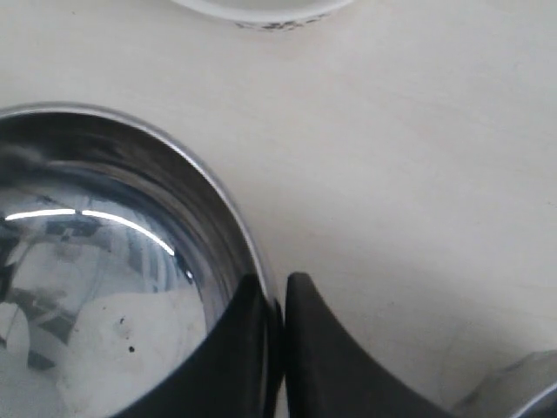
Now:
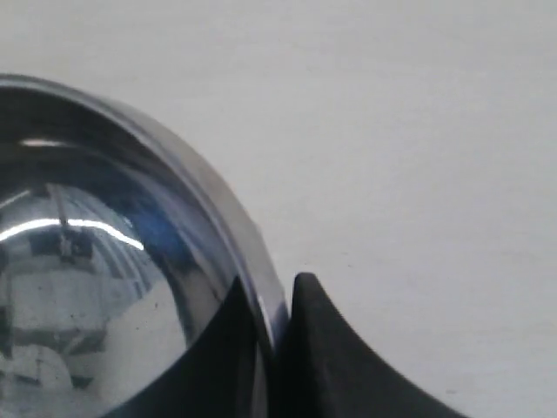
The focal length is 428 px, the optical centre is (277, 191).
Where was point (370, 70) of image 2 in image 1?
out of view
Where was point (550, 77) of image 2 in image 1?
out of view
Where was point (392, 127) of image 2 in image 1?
out of view
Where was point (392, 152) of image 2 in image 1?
out of view
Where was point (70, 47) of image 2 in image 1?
[458, 95]
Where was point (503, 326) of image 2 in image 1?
out of view
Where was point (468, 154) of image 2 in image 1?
out of view
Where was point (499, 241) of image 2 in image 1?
out of view
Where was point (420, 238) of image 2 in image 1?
out of view
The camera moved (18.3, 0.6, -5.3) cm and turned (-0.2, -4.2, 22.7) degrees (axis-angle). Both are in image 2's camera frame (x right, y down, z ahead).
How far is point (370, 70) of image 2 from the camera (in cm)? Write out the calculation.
Match in image 1: out of view, so can't triangulate
Depth by eye ≈ 21.3 cm
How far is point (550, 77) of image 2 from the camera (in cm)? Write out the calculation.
Match in image 1: out of view, so can't triangulate
Depth by eye ≈ 20.0 cm
